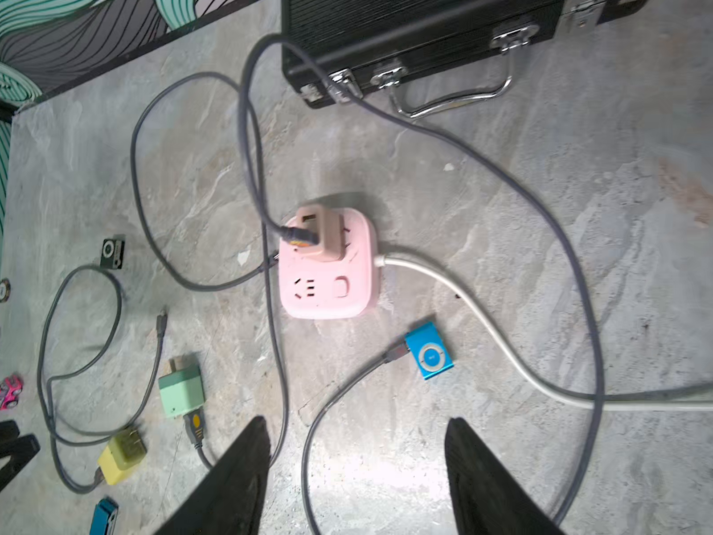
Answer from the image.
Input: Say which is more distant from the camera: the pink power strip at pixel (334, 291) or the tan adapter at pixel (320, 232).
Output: pink power strip
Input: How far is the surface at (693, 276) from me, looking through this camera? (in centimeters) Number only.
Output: 22
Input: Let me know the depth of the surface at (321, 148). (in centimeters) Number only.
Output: 34
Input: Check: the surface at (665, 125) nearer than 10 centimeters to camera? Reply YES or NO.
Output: NO.
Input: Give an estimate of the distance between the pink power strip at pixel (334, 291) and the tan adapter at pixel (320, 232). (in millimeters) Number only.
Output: 62
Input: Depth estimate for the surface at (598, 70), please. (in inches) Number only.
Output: 10
